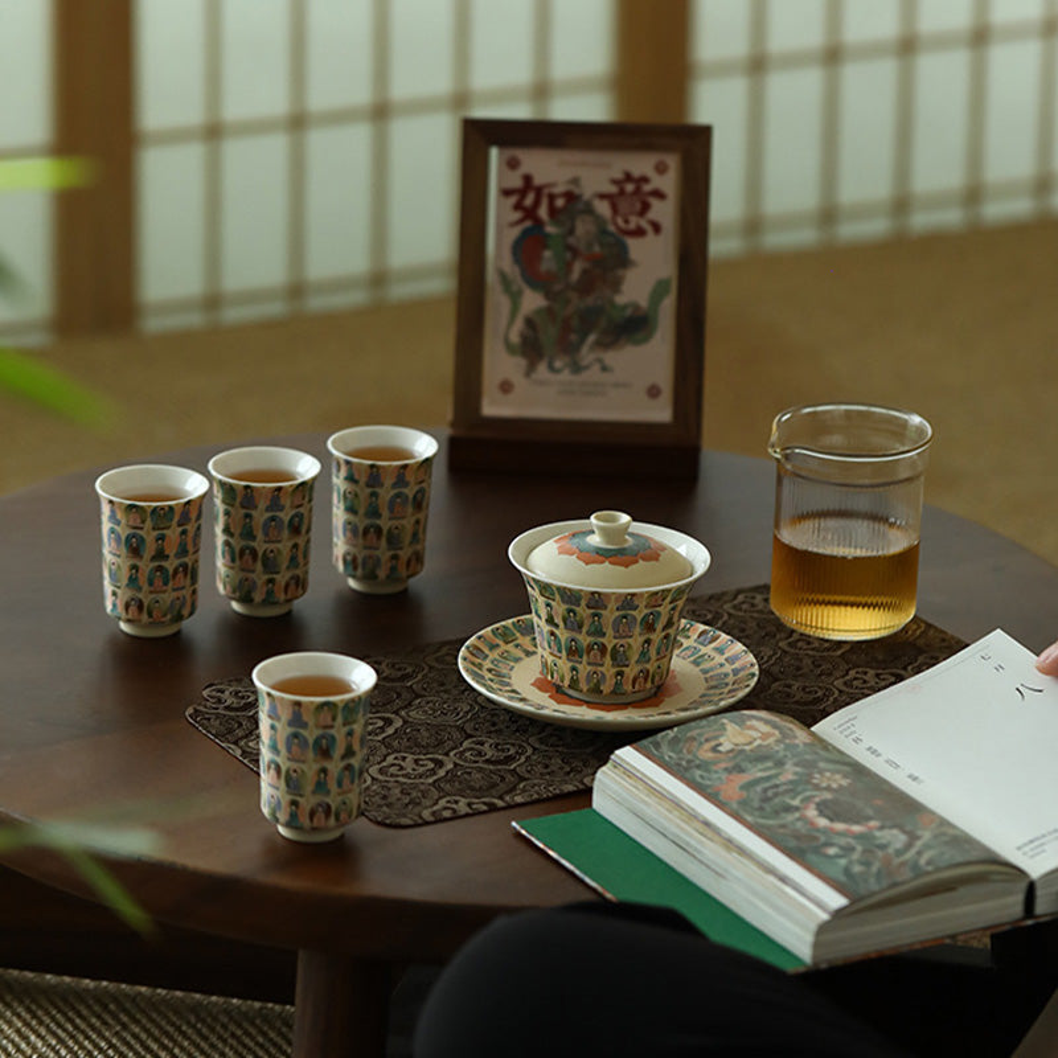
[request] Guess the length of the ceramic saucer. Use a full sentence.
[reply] The length of the ceramic saucer is about 0.5 ft.
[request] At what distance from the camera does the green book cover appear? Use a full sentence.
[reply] The camera is separated from the green book cover by 4.0 ft.
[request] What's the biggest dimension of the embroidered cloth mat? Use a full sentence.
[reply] The overall length of the embroidered cloth mat works out to 1.1 ft.
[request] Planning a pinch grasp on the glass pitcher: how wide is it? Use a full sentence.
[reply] In reality, the glass pitcher is 0.2 ft wide.
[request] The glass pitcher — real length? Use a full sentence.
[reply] The span of the glass pitcher along its longest direction is 0.4 ft.
